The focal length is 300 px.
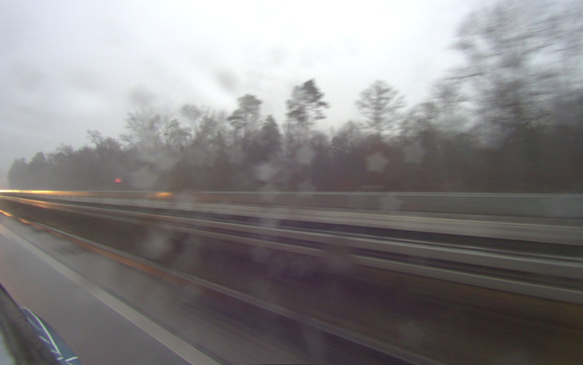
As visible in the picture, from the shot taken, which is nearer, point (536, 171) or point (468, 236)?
point (468, 236)

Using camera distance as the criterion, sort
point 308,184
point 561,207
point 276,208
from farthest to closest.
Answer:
point 276,208, point 308,184, point 561,207

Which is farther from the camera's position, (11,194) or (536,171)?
(536,171)

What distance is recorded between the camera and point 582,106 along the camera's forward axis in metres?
30.4

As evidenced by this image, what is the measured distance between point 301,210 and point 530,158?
34.4 metres

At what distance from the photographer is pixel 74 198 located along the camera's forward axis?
12.9 meters

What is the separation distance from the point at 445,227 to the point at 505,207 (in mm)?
793

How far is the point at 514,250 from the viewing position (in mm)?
2983

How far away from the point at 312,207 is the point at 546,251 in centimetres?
253

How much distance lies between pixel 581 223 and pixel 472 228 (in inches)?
32.5

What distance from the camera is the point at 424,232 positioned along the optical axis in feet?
12.5

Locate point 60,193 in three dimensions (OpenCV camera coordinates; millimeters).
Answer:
(-10088, 531, 13516)

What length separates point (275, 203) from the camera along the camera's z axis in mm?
4680

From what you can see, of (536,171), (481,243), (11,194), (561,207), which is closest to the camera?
(561,207)

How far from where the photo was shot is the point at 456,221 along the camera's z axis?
10.6 feet

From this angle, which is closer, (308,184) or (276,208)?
(308,184)

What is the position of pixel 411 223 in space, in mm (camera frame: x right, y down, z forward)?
(1455, 477, 3542)

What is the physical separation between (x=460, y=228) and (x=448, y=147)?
49848 millimetres

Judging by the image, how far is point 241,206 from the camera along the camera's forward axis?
523 cm

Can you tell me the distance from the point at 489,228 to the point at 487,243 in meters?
0.35

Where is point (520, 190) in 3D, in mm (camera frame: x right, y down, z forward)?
(2163, 85, 2807)

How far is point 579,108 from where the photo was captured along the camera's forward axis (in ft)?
101

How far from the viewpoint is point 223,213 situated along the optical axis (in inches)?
246
